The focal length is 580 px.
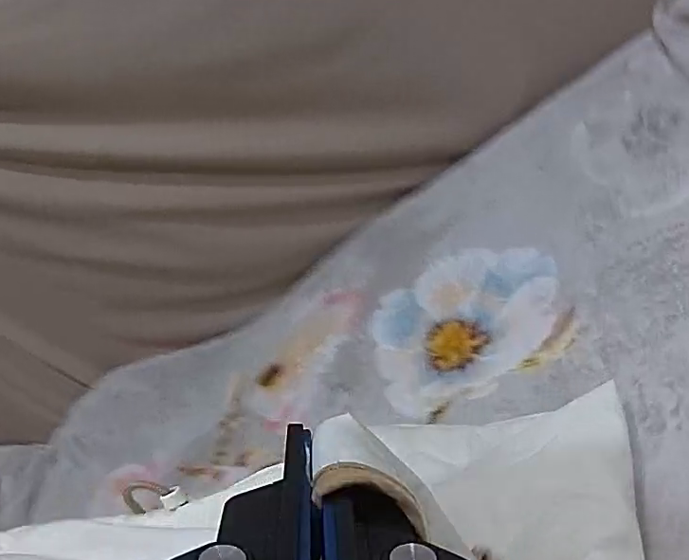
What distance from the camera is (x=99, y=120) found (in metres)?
0.578

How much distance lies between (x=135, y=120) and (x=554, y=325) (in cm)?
46.2

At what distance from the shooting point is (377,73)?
56.8 centimetres

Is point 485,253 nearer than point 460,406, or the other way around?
point 460,406

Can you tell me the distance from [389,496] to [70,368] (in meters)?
0.849

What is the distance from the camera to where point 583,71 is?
572 mm

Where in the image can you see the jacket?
(519,478)

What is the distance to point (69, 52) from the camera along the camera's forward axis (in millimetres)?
520

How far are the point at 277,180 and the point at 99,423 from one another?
0.435 metres

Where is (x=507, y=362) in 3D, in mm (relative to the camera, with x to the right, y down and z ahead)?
(119, 59, 414)

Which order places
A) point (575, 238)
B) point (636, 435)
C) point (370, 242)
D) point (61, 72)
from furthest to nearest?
point (370, 242), point (61, 72), point (575, 238), point (636, 435)

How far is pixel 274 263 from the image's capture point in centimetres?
70.4

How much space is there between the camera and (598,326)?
37.4 cm

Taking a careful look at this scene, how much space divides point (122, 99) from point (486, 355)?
438mm

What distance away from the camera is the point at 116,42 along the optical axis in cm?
52.0

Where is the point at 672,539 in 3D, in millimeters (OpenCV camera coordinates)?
(162, 124, 233)

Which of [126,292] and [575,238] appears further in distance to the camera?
[126,292]

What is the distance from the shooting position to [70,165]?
1.999ft
